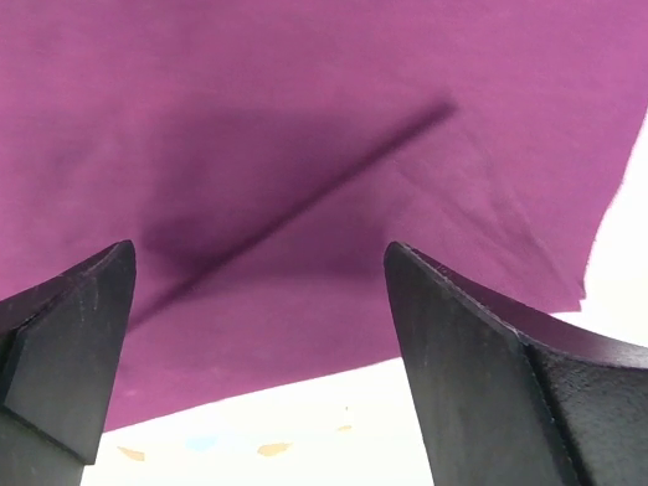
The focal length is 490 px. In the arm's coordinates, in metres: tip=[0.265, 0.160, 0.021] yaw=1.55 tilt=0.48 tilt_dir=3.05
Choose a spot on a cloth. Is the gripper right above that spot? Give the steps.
Cloth: at (270, 86)
Going straight down, the gripper lands at: (259, 238)
Error right in the image ≈ 0.004 m
Error up in the image ≈ 0.049 m
Image right, in the arm's axes = (cos(yaw), sin(yaw)) = (cos(1.55), sin(1.55)) = (0.021, 1.000)
Image up, in the arm's axes = (-sin(yaw), cos(yaw)) = (-1.000, 0.021)
Move = error right * image right + error up * image up = 0.004 * (0.021, 1.000) + 0.049 * (-1.000, 0.021) = (-0.049, 0.005) m
New position = tip + move = (0.265, 0.160) + (-0.049, 0.005) = (0.216, 0.165) m
Distance to move = sqrt((-0.049)^2 + 0.005^2) = 0.049 m
Lined up (within 0.02 m)? 0.049 >= 0.02, so no
